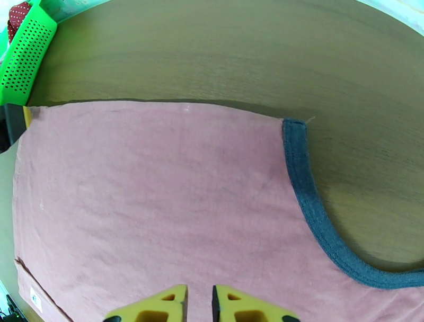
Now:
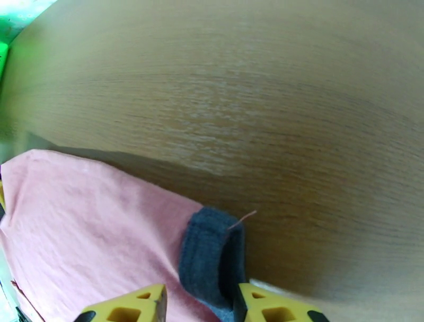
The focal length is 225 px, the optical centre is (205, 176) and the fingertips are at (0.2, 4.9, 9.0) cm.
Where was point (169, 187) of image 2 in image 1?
[257, 112]
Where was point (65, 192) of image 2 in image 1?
[153, 132]
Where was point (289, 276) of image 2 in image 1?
[333, 176]
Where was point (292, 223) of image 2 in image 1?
[331, 141]
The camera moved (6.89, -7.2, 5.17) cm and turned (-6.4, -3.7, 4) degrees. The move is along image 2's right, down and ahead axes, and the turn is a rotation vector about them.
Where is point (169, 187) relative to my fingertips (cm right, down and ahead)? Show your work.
Same point in image 1: (257, 112)
Lens distortion: small
Corrected for the turn = (257, 112) rotated by (6.4, 3.7, -4) degrees = (269, 78)
Shift in y = 78 - 187 = -109 px
Pixels from centre = 78 - 176 = -98 px
Depth = (focal length × move down - pixels from centre × move ahead) / shift = (225 × (-7.2) - (-98) × 5.17) / (-109) = (-1620 - (-506.66)) / (-109) = -1113.34 / (-109) = 10.2 cm
Right of the camera = (x - centre x) × depth / focal length = (169 - 205) × 10.2 / 225 = -1.6 cm
Down from the camera = (y - centre y) × depth / focal length = (187 - 176) × 10.2 / 225 = 0.5 cm
From the fingertips = (right, down, depth) - fingertips = (-1.6, 0.5, 10.2) - (0.2, 4.9, 9.0) = (-1.8, -4.4, 1.2) cm
Would the fingertips close on that exact spot? no
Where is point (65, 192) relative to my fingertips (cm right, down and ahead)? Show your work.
Same point in image 1: (153, 132)
Lens distortion: too large to triangulate
Estimated depth ≈ 14.6 cm
Right of the camera ≈ -10.7 cm
Down from the camera ≈ 1.2 cm
From the fingertips = (right, down, depth) - fingertips = (-10.7, 1.2, 14.6) - (0.2, 4.9, 9.0) = (-10.9, -3.7, 5.6) cm
Would the fingertips close on that exact spot? no
